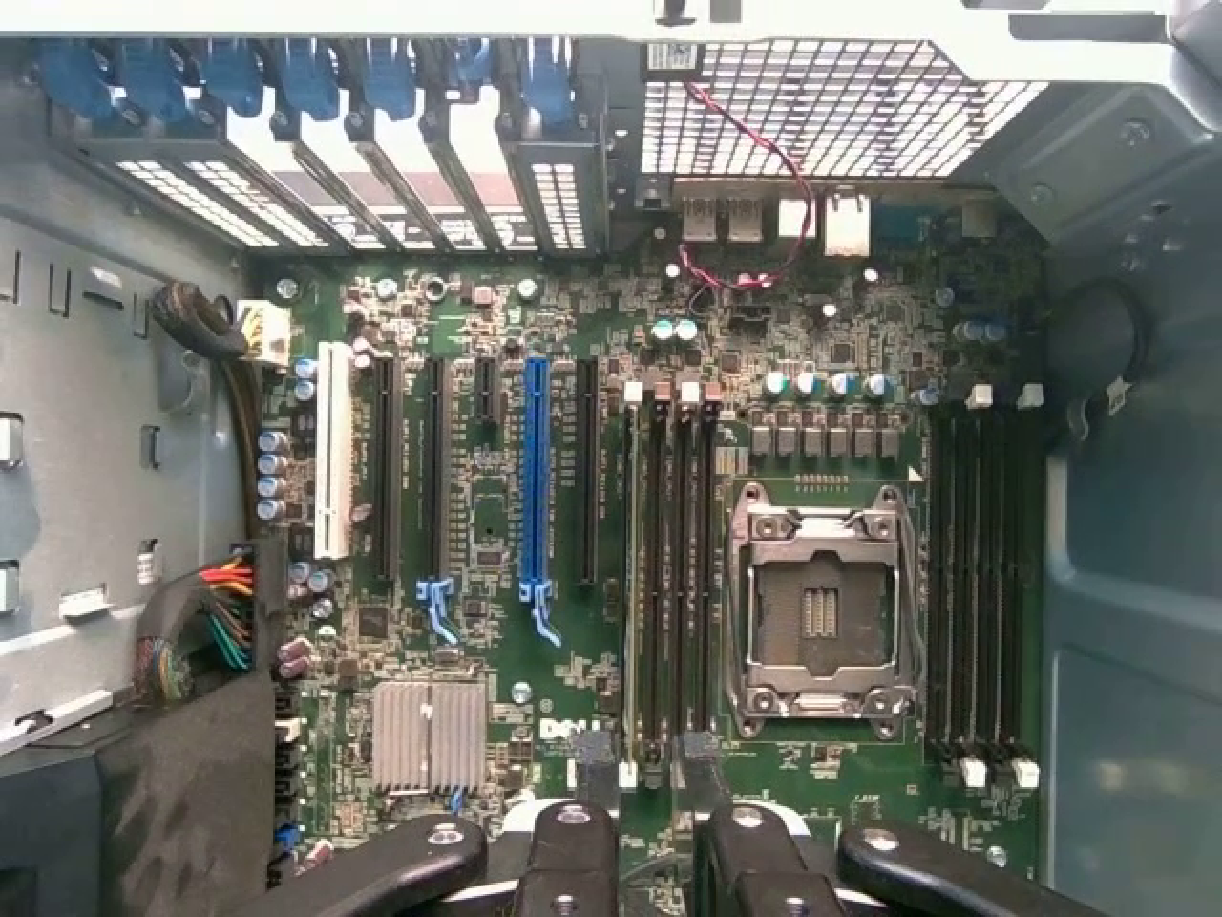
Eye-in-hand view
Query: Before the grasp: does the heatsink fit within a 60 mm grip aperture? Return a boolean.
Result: true
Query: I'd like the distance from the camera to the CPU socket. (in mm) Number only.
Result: 306
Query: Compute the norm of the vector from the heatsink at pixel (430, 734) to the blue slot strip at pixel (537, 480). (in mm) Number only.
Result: 111
